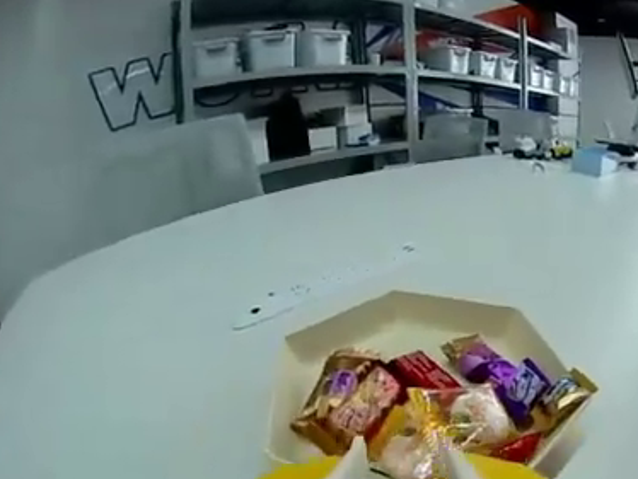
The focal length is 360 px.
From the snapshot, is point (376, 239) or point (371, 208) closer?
point (376, 239)

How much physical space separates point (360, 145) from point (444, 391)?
2422mm

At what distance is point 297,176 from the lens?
107.31 inches

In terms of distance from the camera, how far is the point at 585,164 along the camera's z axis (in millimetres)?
991

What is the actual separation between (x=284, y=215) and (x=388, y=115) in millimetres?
2557

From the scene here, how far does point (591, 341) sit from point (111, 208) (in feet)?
3.421

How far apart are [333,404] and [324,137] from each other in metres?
2.492

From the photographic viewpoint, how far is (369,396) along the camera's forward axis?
20.1cm

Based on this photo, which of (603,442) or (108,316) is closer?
(603,442)

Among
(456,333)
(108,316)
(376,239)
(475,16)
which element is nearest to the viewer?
(456,333)

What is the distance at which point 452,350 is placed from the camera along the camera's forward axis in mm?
239

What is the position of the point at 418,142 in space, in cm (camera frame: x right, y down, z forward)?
(66.1, -69.2, 238.4)

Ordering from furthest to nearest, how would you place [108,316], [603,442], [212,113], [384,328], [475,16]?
[475,16] > [212,113] > [108,316] > [384,328] > [603,442]

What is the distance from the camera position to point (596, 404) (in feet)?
0.586

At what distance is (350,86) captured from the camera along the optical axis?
282.1cm

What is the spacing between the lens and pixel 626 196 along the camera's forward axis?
70.8 centimetres

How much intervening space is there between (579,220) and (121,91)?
8.431 feet

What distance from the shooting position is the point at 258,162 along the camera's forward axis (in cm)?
228.9

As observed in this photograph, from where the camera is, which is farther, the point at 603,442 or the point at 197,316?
the point at 197,316

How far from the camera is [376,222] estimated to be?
621 millimetres

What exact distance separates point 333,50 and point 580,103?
4.307 m

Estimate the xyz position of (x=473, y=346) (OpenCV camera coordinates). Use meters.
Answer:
(0.111, 0.077, 0.235)

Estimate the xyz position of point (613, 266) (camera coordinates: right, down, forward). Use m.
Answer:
(0.387, 0.021, 0.363)
